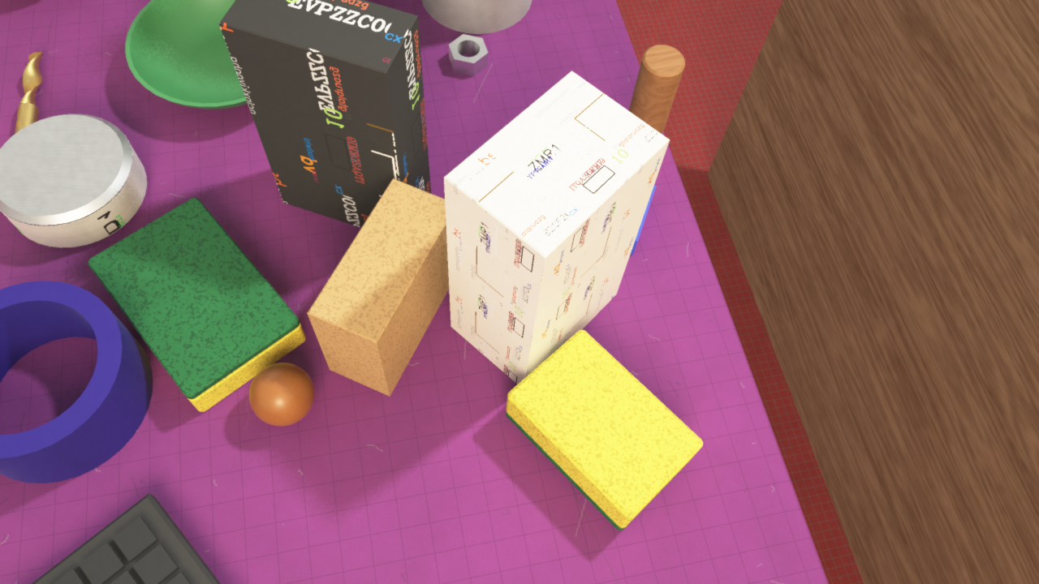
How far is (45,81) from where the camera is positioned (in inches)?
22.58

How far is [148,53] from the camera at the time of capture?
0.569m

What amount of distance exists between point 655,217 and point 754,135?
684 millimetres

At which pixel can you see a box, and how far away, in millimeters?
(385, 289), 424 millimeters

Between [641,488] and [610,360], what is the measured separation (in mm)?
74

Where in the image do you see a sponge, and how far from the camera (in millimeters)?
[601, 428], 441 millimeters

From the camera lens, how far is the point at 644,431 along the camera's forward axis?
17.39 inches

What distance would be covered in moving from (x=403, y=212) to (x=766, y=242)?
2.774ft

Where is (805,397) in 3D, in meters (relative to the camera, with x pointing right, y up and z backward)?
(0.401, -0.147, -1.135)

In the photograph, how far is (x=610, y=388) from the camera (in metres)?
0.453

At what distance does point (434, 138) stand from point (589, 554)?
298mm

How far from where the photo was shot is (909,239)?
85.1 centimetres

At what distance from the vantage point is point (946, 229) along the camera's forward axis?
2.598 feet

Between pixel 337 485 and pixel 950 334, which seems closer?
pixel 337 485

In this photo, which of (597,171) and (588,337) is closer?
(597,171)

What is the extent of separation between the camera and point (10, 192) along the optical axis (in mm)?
489

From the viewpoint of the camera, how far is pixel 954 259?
0.788m

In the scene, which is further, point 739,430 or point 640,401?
point 739,430

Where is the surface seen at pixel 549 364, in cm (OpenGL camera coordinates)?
(1.7, -4.1, -45.7)
